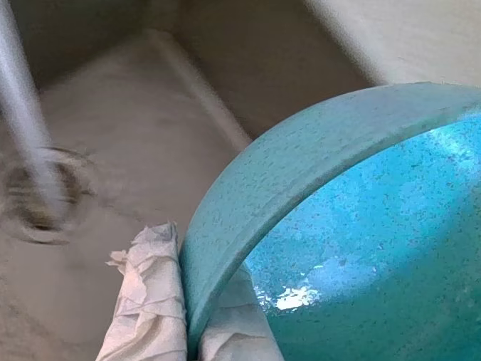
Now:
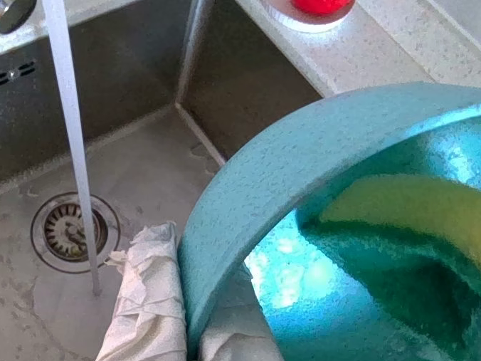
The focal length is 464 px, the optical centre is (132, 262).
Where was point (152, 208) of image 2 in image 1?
[137, 163]
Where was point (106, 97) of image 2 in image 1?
[69, 30]
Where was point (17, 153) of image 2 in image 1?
out of view
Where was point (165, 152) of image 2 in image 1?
[143, 92]
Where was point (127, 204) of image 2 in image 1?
[106, 159]
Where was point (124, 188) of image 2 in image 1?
[97, 139]
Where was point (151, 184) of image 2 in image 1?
[129, 132]
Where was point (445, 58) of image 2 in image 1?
out of view
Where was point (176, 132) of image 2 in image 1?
[155, 67]
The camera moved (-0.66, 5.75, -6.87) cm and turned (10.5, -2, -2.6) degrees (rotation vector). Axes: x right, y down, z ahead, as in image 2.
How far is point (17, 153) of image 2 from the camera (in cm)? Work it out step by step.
In image 1: out of view, so can't triangulate
Depth by eye: about 59.0 cm
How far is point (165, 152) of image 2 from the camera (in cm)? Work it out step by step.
In image 1: (143, 92)
Lens distortion: small
Corrected for the turn = (143, 92) rotated by (-10.5, 2, 2.6) degrees = (164, 184)
Parallax in y = 184 - 152 = 32 px
Pixels from centre = 184 - 262 = -78 px
Depth = (focal length * move down - pixels from centre * move ahead) / parallax = (464 * 5.75 - (-78) * (-6.87)) / 32 = (2668 - 535.86) / 32 = 2132.14 / 32 = 66.6 cm
